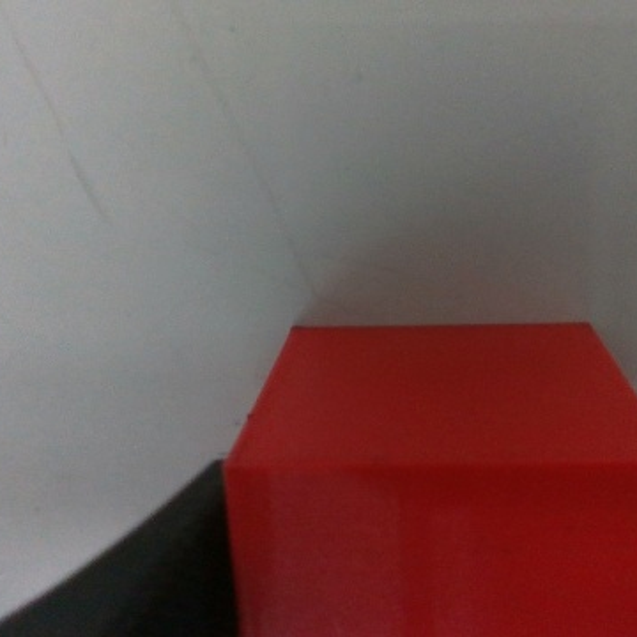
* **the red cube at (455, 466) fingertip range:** 3 cm
